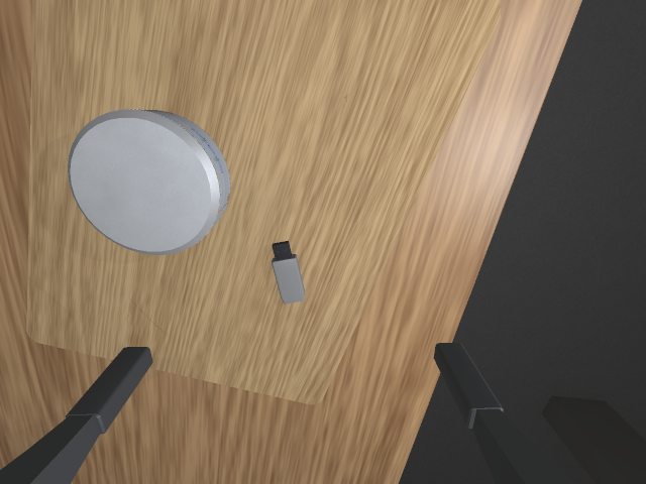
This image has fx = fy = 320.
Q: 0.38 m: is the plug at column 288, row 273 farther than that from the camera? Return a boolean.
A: false
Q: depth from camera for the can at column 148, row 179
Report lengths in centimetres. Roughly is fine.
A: 18 cm
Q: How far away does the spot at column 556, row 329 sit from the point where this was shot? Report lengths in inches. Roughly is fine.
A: 55 in
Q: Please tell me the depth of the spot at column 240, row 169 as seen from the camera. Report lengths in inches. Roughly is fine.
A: 8 in
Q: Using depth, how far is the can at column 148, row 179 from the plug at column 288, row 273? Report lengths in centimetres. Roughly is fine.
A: 11 cm
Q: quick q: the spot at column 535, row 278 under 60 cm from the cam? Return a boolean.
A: false
